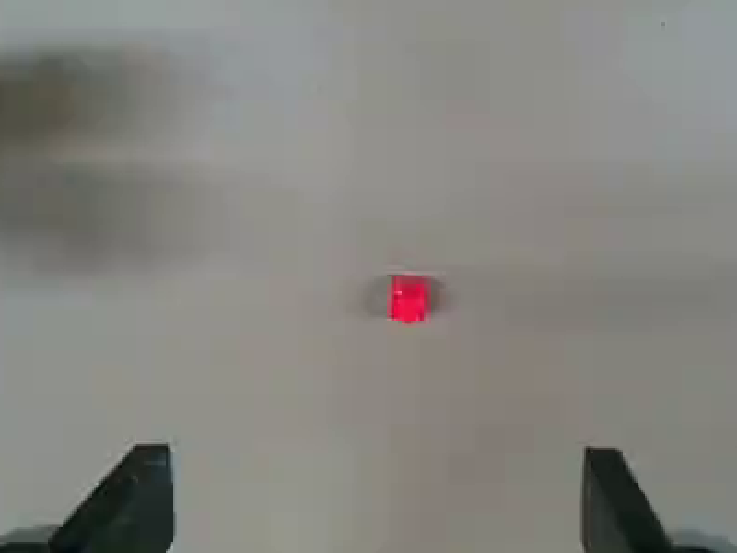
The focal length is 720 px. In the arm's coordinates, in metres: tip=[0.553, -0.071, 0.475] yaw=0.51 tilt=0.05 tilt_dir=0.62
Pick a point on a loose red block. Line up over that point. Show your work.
Loose red block: at (408, 301)
Going straight down, the gripper lands at: (394, 219)
Offset right in the picture ≈ 0.011 m
Offset up in the picture ≈ -0.063 m
Picture right, in the arm's axes = (cos(yaw), sin(yaw)) = (cos(0.51), sin(0.51)) = (0.873, 0.488)
Picture up, in the arm's axes = (-sin(yaw), cos(yaw)) = (-0.488, 0.873)
Move = offset right × picture right + offset up × picture up = 0.011 × (0.873, 0.488) + (-0.063) × (-0.488, 0.873) = (0.040, -0.050) m
Target = tip + move = (0.553, -0.071) + (0.040, -0.050) = (0.593, -0.121) m
Length of the move = √(0.040² + (-0.050)²) = 0.064 m
Lined up to begin with (within 0.02 m)? 0.064 ≥ 0.02, so no
